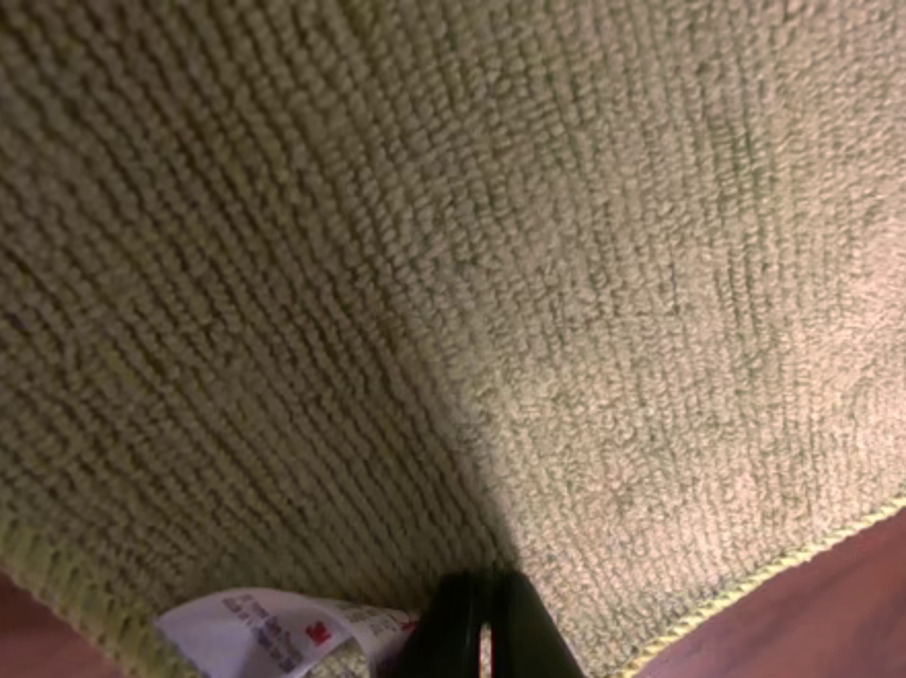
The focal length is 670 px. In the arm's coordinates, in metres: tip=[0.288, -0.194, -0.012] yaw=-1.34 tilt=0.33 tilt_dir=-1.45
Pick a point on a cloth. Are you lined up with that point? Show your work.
Cloth: pixel (354, 296)
Where the gripper would land: (468, 597)
Error right in the picture: about -0.013 m
Error up in the picture: about 0.049 m
Picture right, in the arm's axes = (cos(yaw), sin(yaw)) = (cos(-1.34), sin(-1.34)) = (0.229, -0.973)
Picture up, in the arm's axes = (-sin(yaw), cos(yaw)) = (0.973, 0.229)
Move = error right * picture right + error up * picture up = -0.013 * (0.229, -0.973) + 0.049 * (0.973, 0.229) = (0.045, 0.024) m
New position = tip + move = (0.288, -0.194) + (0.045, 0.024) = (0.333, -0.170) m
Distance to move = sqrt(0.045^2 + 0.024^2) = 0.051 m
Lined up (within 0.02 m)? 0.051 >= 0.02, so no
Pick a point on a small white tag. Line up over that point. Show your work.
Small white tag: pixel (253, 635)
Where the gripper would land: (468, 597)
Error right in the picture: about -0.029 m
Error up in the picture: about 0.004 m
Picture right, in the arm's axes = (cos(yaw), sin(yaw)) = (cos(-1.34), sin(-1.34)) = (0.229, -0.973)
Picture up, in the arm's axes = (-sin(yaw), cos(yaw)) = (0.973, 0.229)
Move = error right * picture right + error up * picture up = -0.029 * (0.229, -0.973) + 0.004 * (0.973, 0.229) = (-0.003, 0.029) m
New position = tip + move = (0.288, -0.194) + (-0.003, 0.029) = (0.285, -0.165) m
Distance to move = sqrt((-0.003)^2 + 0.029^2) = 0.029 m
Already lined up (within 0.02 m)? 0.029 >= 0.02, so no
